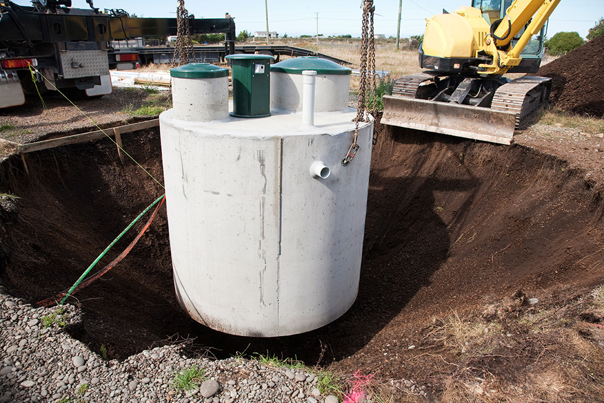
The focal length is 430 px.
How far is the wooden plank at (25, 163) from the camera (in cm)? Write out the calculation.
Endpoints: (21, 152), (28, 175)
True span ~ 40.3 cm
Span in pixels = sqrt((28 - 21)**2 + (175 - 152)**2) = 24 px
Distance = focal length * true span / span in pixels = 430 * 40.3 / 24 = 722.0 cm
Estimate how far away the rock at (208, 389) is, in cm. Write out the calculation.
Endpoints: (199, 388), (220, 388)
True span ~ 18.6 cm
Span in pixels = 220 - 199 = 21 px
Distance = focal length * true span / span in pixels = 430 * 18.6 / 21 = 380.9 cm
